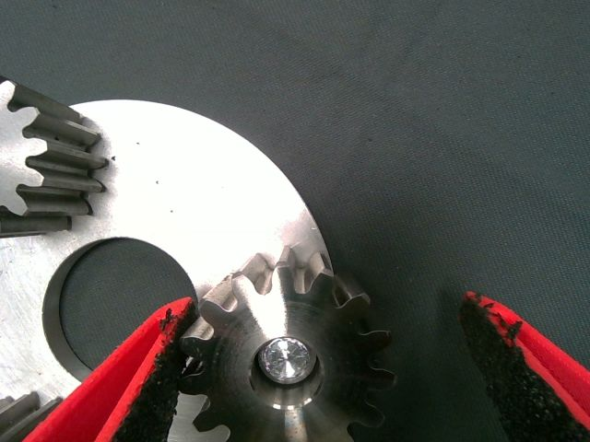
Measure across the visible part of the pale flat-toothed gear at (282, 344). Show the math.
Physical size: about 4.8 cm
Edge pixels: (181, 344), (387, 344)
Size in the image = 387 - 181 = 206 px
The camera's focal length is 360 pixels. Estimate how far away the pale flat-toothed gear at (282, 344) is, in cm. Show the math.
Depth = focal length * physical size / size in the image = 360 * 4.8 / 206 = 8.4 cm
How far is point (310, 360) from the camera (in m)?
0.082
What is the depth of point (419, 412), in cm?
12.0
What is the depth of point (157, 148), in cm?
11.3
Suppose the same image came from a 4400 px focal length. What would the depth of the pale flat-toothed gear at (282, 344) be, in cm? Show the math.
Depth = focal length * physical size / size in the image = 4400 * 4.8 / 206 = 102.5 cm
